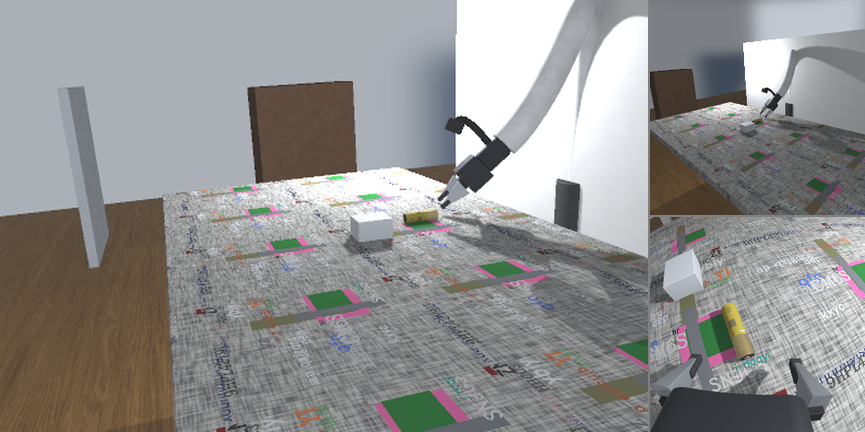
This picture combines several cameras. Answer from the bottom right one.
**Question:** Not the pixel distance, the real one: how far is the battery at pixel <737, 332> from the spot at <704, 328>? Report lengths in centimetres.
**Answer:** roughly 5.2 cm

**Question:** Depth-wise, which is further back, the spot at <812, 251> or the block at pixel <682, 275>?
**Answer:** Probably the spot at <812, 251>.

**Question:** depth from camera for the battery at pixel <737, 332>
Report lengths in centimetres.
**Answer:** Around 15.2 cm.

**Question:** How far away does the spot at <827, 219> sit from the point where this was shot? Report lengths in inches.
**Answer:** I'd say 11.0 in.

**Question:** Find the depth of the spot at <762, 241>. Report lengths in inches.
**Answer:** Somewhere near 9.5 in.

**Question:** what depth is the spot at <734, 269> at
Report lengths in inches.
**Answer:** 8.4 in.

